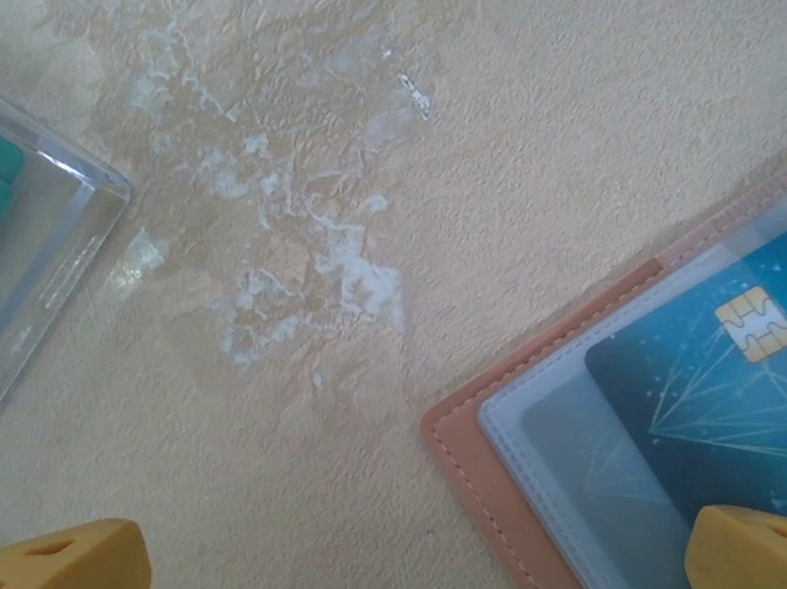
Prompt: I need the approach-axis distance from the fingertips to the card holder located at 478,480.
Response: 0.017 metres ahead.

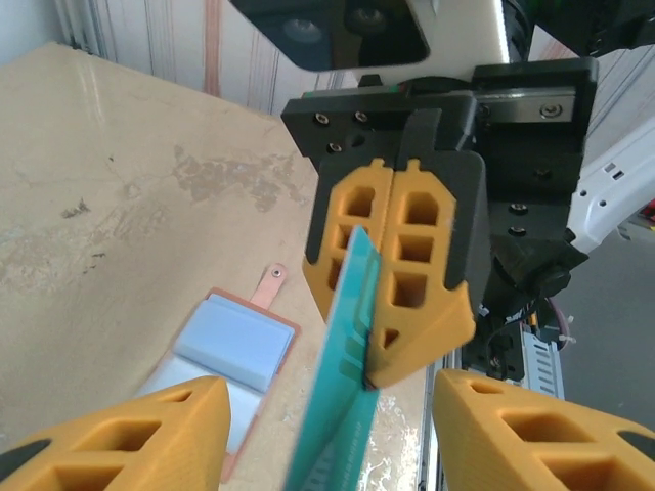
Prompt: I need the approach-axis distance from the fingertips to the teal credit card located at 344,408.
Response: 0.006 metres ahead.

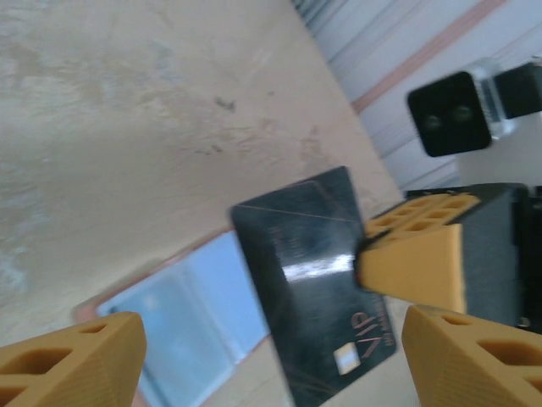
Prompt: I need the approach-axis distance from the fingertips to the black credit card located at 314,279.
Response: 0.032 metres ahead.

